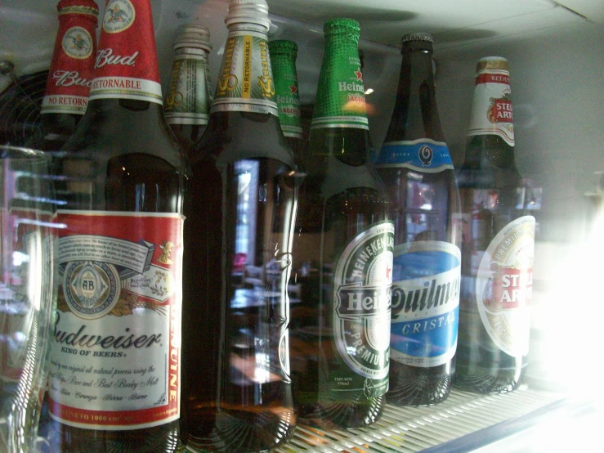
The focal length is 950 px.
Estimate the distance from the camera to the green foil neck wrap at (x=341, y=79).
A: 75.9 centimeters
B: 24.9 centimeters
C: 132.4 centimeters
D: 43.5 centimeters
A

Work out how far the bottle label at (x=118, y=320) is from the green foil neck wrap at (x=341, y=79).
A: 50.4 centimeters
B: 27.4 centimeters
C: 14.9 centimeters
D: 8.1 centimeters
B

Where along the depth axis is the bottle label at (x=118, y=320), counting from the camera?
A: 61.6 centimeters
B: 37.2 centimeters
A

